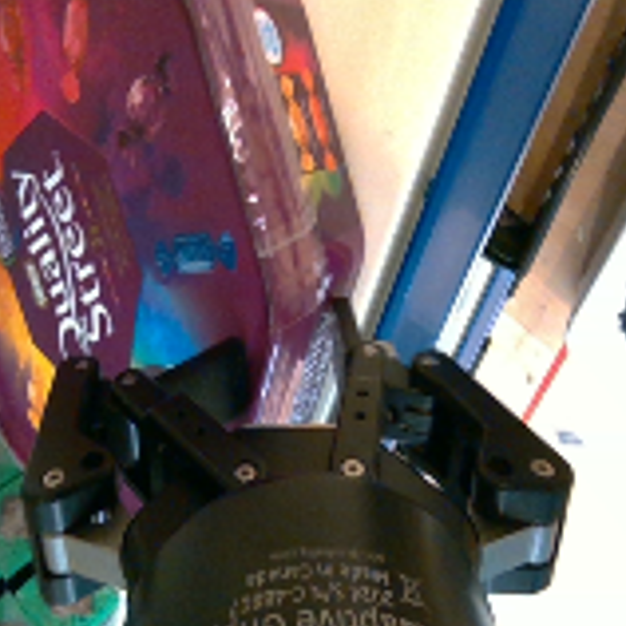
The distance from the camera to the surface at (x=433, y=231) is 8 in.
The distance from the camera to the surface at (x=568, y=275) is 35 in.
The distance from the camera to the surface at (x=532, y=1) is 7 in.
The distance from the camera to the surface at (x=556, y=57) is 7 in.
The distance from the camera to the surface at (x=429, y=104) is 7 in.
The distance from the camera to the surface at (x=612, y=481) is 37 in.
